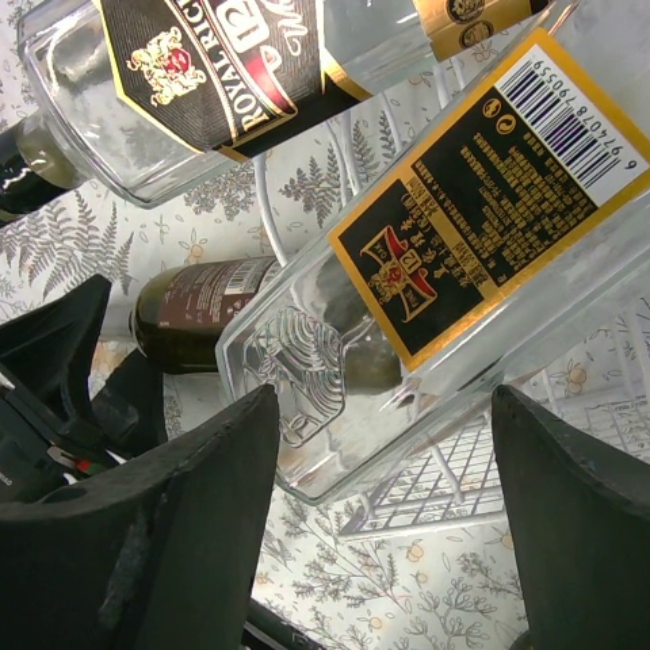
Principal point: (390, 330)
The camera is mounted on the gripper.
How would the fingertips need to move, in inches along the camera axes x right, y down, z forward, to reach the black label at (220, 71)? Give x, y, z.
-1.8, -3.6, 0.0
Could you estimate how far the bottle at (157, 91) is from the gripper's fingertips in each direction? Please give signed x, y, z in inches, where the axes are x right, y down, z forward.
-2.6, -3.5, 0.2
